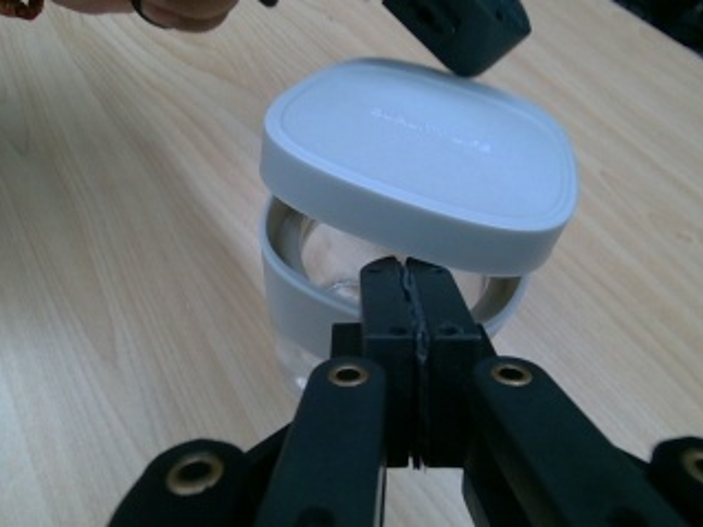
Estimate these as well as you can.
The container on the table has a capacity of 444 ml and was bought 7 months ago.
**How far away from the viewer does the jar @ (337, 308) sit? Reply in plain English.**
The depth is 0.118 metres.

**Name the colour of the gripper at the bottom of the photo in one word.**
Black

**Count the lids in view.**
There is one lid.

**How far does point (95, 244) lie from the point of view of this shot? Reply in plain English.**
Approximately 0.241 metres.

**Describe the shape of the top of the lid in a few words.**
A rounded rectangle

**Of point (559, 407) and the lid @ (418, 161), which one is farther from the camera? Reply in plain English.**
The lid @ (418, 161) is further.

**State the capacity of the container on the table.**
The container has a capacity of 444 ml.

